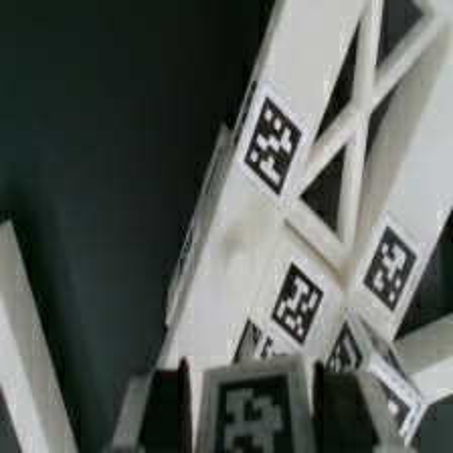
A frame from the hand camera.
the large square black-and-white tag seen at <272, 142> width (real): 2.9 centimetres
